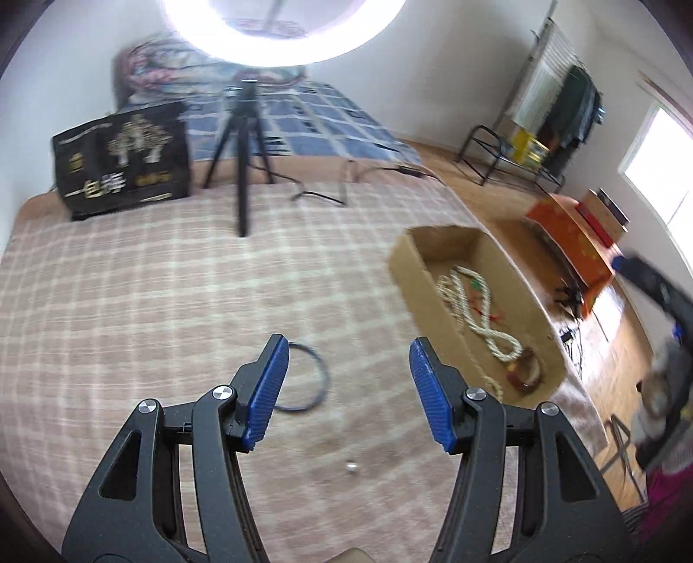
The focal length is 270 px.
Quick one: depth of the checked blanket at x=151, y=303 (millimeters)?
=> 230
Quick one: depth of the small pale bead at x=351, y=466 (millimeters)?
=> 188
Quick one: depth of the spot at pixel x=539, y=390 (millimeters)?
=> 259
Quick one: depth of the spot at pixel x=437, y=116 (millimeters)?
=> 1705
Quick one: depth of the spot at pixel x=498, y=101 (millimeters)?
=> 1675
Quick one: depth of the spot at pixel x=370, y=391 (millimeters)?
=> 243
